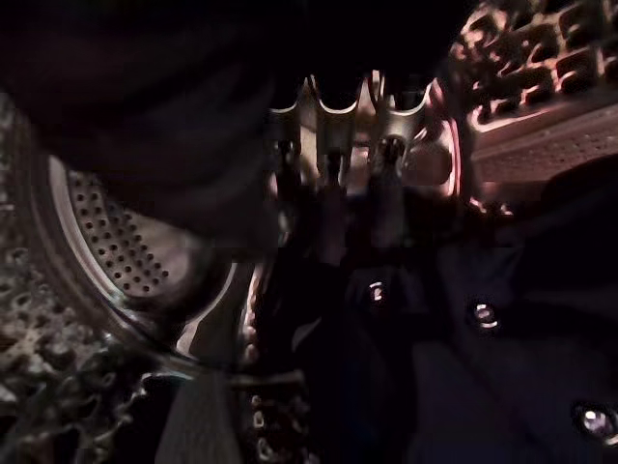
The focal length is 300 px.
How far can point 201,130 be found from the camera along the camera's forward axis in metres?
0.062

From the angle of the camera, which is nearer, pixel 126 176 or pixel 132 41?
pixel 132 41

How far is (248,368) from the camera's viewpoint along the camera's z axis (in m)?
0.134

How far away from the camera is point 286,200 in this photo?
0.368 ft

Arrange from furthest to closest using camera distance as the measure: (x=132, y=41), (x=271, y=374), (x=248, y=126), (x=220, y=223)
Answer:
(x=271, y=374)
(x=220, y=223)
(x=248, y=126)
(x=132, y=41)

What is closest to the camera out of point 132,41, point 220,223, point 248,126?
point 132,41

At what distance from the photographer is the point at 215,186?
0.078m

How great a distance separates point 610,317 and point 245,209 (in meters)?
0.118

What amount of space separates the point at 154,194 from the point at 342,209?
64 mm

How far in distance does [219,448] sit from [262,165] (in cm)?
7.2

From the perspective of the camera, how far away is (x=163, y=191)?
7.6 cm

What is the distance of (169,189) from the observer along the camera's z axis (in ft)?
0.249

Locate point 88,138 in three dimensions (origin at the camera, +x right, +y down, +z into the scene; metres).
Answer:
(-0.040, -0.021, 0.059)

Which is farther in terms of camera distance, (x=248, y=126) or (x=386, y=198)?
(x=386, y=198)

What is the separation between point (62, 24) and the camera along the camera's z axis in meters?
0.039

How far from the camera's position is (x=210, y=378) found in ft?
0.279

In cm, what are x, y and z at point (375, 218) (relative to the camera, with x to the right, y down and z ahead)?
(3.1, -1.1, 11.8)

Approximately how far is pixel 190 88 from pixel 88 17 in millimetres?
17

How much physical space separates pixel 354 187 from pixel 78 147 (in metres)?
0.081

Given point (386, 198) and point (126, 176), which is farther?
point (386, 198)

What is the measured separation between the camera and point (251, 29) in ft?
0.165

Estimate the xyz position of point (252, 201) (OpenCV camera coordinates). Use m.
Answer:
(-0.013, -0.014, 0.092)

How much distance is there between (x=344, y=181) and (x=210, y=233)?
0.157ft
